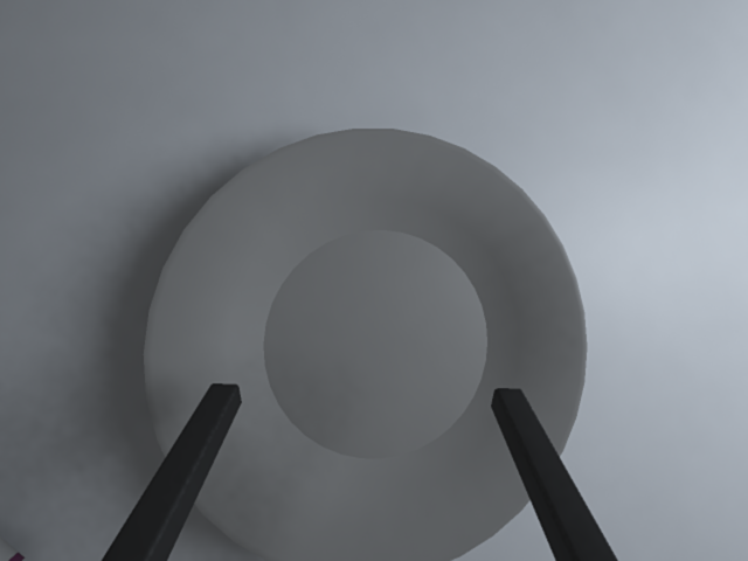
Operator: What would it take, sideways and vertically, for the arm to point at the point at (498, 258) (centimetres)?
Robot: 7.0 to the right / 2.6 up
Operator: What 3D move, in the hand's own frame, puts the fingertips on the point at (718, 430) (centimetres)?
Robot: 22.5 to the right / 8.7 down / 6.0 forward
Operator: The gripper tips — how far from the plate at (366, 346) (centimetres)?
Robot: 5.0
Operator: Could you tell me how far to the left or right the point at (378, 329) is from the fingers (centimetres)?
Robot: 0.5 to the right
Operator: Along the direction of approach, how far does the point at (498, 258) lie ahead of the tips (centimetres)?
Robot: 7.3
